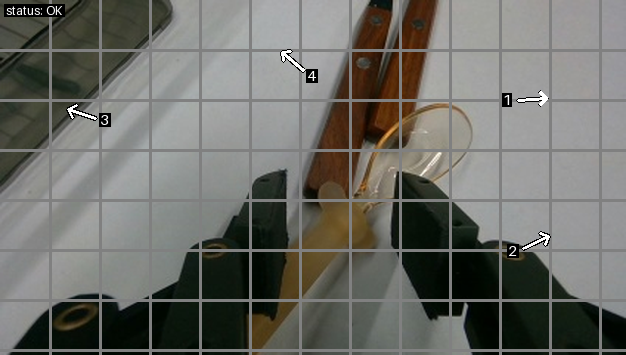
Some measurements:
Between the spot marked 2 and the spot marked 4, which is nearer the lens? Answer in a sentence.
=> Between the spot marked 4 and the spot marked 2, the lens is nearest to the spot marked 2.
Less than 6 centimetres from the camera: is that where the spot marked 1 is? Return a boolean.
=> False
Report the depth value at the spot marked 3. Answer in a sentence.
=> Seen from the camera, the spot marked 3 lies at a depth of 12.8 centimetres.
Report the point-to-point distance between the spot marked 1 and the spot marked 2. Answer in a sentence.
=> The Euclidean distance from the spot marked 1 to the spot marked 2 measures 6.4 centimetres.
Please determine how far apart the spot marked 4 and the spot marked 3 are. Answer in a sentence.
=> The straight-line distance between the spot marked 4 and the spot marked 3 is 9.2 centimetres.
